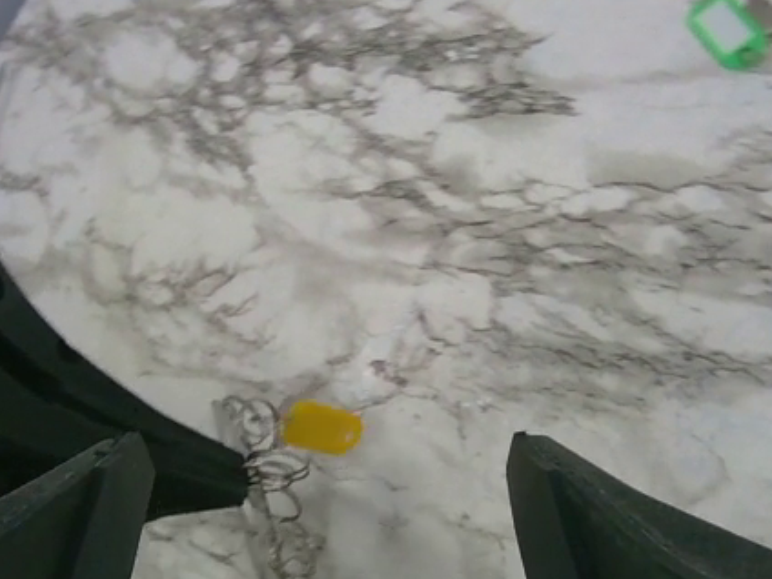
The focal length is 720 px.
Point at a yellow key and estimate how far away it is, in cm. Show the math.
Location: (315, 426)
Endpoints: (284, 418), (358, 437)
Span in pixels = sqrt((358 - 284)^2 + (437 - 418)^2) = 76 px
Actual span ≈ 4.2 cm
Depth = focal length * actual span / span in pixels = 720 * 4.2 / 76 = 39.8 cm
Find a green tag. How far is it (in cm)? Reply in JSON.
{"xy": [729, 31], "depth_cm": 35.3}
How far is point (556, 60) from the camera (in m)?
0.39
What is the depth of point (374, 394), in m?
0.38
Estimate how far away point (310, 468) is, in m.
0.38
